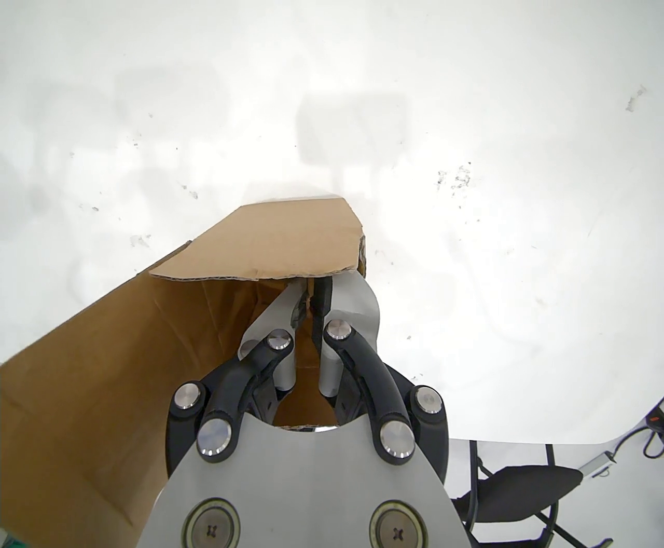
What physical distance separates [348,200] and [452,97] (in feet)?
0.311

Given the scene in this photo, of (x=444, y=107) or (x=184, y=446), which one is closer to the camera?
(x=184, y=446)

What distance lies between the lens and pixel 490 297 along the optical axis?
0.693ft

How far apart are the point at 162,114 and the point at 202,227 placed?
79mm

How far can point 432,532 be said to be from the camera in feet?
0.144

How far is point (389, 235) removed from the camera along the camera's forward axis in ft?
0.630

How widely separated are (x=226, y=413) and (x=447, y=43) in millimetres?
217

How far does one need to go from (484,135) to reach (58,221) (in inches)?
12.98

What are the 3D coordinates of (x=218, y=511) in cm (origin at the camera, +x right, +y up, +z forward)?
(-1.8, -4.7, 4.7)

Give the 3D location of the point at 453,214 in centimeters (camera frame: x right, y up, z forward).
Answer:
(10.7, 4.2, 18.3)

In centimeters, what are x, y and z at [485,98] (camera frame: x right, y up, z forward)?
(11.3, 11.2, 14.9)

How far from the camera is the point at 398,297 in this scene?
216 millimetres

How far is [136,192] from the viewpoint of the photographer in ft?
0.607

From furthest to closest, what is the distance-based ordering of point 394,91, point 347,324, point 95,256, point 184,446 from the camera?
point 95,256, point 394,91, point 347,324, point 184,446

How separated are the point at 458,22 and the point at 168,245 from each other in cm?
25.3

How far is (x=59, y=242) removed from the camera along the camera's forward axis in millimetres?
204

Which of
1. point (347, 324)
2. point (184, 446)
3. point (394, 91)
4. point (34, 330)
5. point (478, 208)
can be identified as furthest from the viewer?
point (34, 330)

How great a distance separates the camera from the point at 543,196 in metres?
0.173

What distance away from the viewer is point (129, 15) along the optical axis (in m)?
0.137

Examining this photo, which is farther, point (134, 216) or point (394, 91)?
point (134, 216)

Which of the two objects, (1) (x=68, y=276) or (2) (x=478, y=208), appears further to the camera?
(1) (x=68, y=276)

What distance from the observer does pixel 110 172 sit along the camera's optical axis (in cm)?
17.9

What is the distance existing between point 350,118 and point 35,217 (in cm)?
25.9
